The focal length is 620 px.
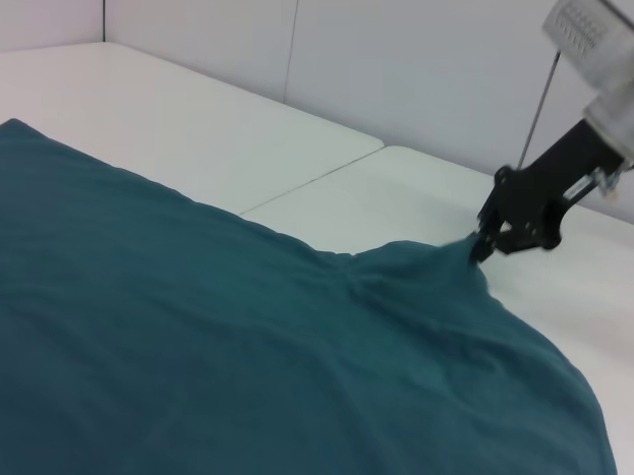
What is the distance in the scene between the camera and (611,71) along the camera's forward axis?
17.52 inches

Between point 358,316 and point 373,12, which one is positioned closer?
point 358,316

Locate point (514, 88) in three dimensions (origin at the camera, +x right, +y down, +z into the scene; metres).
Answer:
(0.251, -0.190, 0.800)

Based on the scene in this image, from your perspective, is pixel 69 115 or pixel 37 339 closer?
pixel 37 339

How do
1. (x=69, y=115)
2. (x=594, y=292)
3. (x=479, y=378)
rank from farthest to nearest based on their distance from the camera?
(x=69, y=115), (x=594, y=292), (x=479, y=378)

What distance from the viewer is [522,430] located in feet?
1.347

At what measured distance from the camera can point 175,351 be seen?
426 millimetres

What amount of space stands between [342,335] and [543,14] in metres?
0.511

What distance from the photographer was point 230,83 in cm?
102.1

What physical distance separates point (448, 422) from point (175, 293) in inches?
8.82

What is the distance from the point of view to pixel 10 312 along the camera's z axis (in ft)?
1.420

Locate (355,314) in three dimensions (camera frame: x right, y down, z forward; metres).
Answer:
(0.031, 0.062, 0.495)

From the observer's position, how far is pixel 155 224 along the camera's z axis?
22.51 inches

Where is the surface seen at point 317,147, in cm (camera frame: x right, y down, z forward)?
(0.0, -11.9, 82.4)

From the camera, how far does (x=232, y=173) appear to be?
707mm

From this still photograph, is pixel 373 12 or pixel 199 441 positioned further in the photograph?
pixel 373 12

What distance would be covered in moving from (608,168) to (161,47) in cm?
81.5

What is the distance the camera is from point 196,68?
1.047m

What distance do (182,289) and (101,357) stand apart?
0.096 meters

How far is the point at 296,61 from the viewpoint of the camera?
944 mm

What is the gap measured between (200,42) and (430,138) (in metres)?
0.419

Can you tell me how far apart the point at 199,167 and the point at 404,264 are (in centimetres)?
27.8

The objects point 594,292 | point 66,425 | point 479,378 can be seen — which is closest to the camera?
point 66,425
